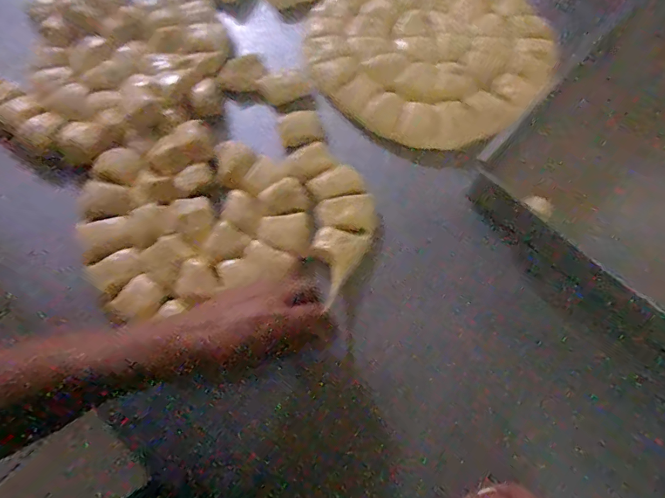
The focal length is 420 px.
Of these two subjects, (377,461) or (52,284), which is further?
(52,284)

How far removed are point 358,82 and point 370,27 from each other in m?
0.078

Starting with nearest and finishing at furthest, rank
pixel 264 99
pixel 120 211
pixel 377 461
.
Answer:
pixel 377 461 → pixel 120 211 → pixel 264 99

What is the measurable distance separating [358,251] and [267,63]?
0.254m

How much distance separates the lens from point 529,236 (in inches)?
15.54

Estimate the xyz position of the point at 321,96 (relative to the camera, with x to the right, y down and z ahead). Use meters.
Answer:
(-0.011, -0.175, 0.479)

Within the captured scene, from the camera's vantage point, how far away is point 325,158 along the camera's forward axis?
1.456ft

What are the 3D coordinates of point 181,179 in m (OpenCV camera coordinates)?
(-0.154, -0.071, 0.438)

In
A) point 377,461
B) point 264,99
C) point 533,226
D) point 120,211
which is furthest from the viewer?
point 264,99

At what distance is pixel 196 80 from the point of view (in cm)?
48.0

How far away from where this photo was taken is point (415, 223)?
0.420 metres

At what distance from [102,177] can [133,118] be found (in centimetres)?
7.3

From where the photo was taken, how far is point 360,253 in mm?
413

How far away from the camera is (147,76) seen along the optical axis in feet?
1.539

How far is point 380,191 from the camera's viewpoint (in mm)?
432

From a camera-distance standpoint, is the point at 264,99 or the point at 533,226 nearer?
the point at 533,226

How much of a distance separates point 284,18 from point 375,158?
23.5cm

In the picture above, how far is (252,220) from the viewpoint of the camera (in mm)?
418

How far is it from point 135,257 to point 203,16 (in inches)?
12.22

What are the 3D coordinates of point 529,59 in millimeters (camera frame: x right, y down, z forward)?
(228, -220, 466)

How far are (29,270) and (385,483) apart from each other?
37.1cm

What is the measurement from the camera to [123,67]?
49.7cm
